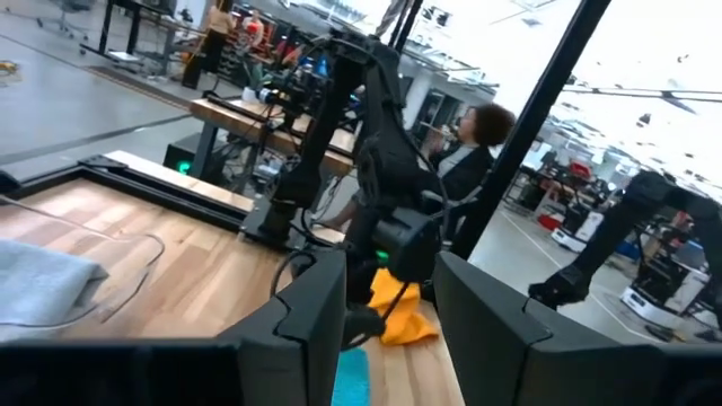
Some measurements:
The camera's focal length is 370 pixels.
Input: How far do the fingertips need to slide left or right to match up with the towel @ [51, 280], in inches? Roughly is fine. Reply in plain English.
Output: The arm's lateral step to align the jaws with the towel @ [51, 280] is 13 in left.
